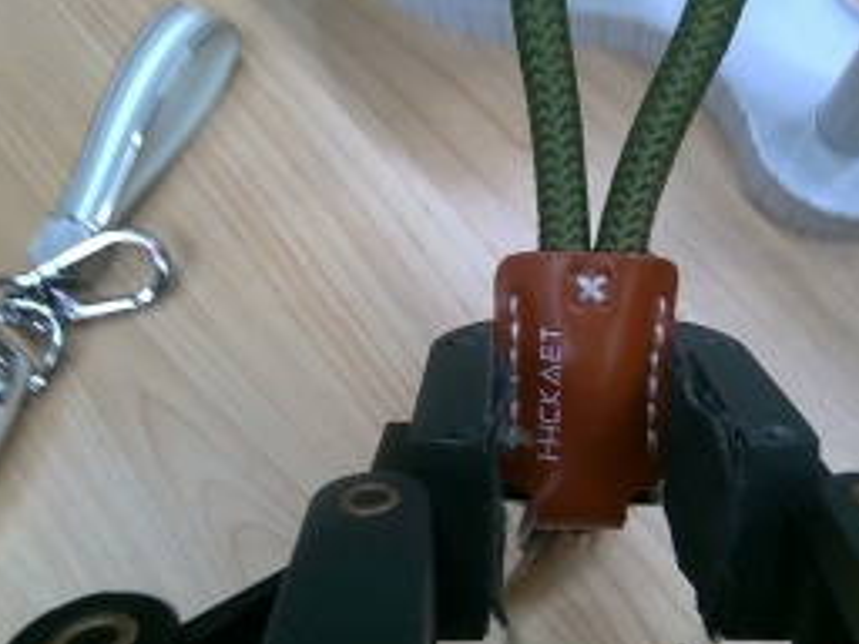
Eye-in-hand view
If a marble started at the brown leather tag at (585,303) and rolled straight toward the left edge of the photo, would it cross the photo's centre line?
yes

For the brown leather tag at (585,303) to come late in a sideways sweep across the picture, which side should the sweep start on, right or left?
left

